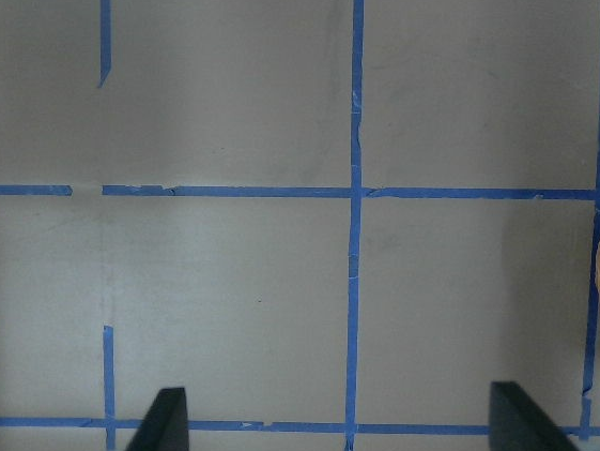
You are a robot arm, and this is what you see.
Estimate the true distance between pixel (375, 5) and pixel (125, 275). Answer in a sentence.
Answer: The actual distance between pixel (375, 5) and pixel (125, 275) is close to 36 cm.
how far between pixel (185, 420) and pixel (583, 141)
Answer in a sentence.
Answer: The direct distance between pixel (185, 420) and pixel (583, 141) works out to 47 cm.
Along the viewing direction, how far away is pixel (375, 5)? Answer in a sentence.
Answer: As far as I can tell, pixel (375, 5) is 47 cm from the camera.
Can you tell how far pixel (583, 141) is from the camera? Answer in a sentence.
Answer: In camera coordinates, pixel (583, 141) has a depth of 48 cm.
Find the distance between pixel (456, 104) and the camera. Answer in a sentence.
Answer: Looking through the camera, pixel (456, 104) is about 48 cm away.
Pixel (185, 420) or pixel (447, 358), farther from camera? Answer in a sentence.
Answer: Given pixel (185, 420) and pixel (447, 358), the farther one from the lens is pixel (447, 358).
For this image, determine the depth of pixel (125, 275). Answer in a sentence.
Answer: Pixel (125, 275) appears at a camera distance of 50 cm.
